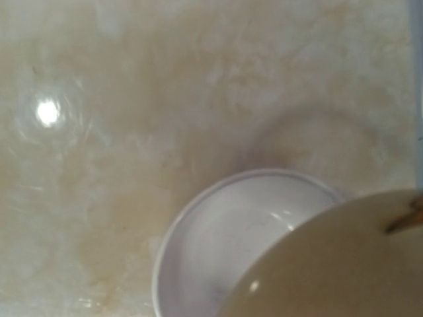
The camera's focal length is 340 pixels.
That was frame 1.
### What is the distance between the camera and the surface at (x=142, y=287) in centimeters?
19.5 cm

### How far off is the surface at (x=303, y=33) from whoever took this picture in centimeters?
21.2 cm

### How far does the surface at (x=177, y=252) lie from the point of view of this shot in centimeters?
19.5 cm

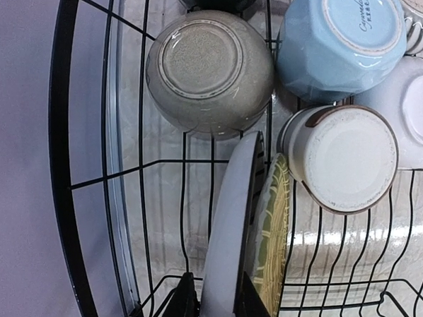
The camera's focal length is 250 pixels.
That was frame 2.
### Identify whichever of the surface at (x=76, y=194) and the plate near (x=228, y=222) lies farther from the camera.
The surface at (x=76, y=194)

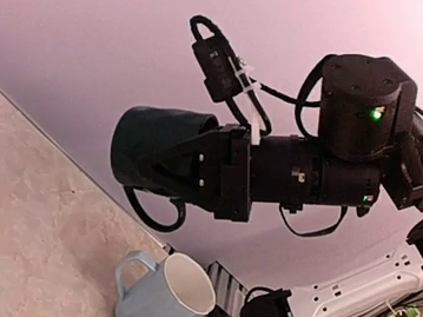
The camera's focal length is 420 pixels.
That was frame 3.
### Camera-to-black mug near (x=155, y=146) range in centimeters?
34.3 cm

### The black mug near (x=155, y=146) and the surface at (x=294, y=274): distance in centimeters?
52.7 cm

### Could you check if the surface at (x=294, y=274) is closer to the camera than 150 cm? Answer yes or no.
Yes

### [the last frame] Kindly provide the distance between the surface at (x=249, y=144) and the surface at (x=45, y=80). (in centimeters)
48.4 cm

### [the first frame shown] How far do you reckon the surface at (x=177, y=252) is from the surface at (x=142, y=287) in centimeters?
3.2 cm

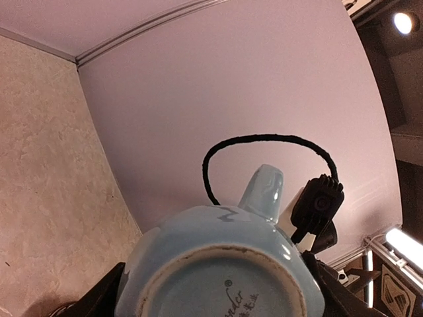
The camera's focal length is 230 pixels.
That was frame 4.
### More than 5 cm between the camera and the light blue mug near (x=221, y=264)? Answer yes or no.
Yes

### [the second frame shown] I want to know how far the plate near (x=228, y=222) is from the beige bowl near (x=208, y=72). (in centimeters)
11.0 cm

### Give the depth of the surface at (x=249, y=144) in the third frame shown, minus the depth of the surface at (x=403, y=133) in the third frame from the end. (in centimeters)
17.0 cm

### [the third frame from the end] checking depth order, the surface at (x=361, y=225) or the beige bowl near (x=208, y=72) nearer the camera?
The beige bowl near (x=208, y=72)

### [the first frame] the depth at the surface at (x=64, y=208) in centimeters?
18.6 cm

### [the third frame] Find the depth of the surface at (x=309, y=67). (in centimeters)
61.7 cm

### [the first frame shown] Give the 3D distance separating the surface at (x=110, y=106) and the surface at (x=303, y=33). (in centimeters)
13.3 cm

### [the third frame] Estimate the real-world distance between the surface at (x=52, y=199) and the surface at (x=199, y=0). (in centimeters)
36.3 cm

